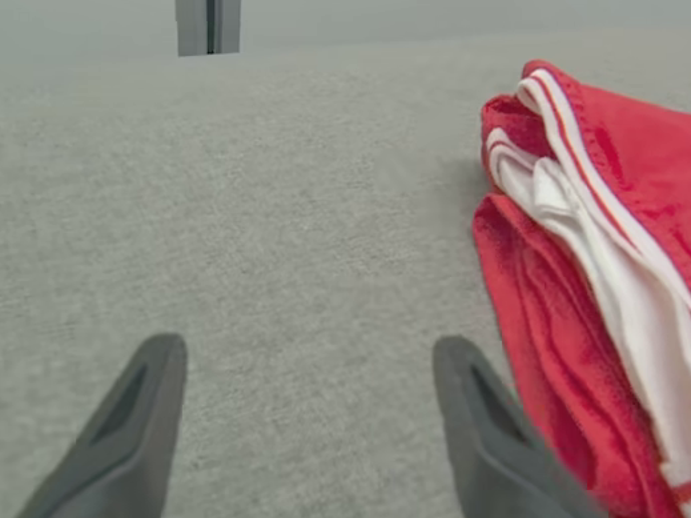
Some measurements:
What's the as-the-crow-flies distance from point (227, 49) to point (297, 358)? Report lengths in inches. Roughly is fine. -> 22 inches
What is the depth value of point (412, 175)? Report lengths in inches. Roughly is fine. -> 9 inches
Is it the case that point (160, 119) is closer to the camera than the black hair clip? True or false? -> not in view
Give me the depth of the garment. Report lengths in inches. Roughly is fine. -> 6 inches
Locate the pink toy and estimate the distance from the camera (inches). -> can't see any pink toy
